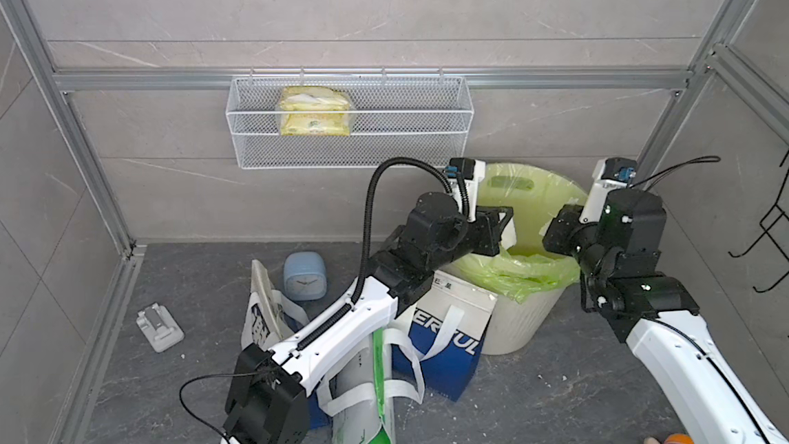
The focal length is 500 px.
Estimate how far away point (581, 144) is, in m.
1.060
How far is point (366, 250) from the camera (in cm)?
66.7
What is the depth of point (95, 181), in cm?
109.1
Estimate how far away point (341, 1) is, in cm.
84.1
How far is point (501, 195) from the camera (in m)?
0.970
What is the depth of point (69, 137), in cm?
100.8
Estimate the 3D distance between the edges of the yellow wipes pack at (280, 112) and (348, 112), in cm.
12.1
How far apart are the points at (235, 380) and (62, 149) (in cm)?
71.4
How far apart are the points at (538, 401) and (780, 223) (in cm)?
47.5
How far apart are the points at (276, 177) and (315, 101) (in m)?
0.262
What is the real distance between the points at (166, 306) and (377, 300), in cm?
62.3
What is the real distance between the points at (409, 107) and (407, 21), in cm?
14.2
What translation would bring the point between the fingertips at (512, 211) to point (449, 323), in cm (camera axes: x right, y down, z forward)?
-9.6, 18.3, 2.3
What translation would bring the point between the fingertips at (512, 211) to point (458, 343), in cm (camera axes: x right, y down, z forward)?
-7.7, 21.7, 4.2
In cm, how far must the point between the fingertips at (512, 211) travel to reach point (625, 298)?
28.6
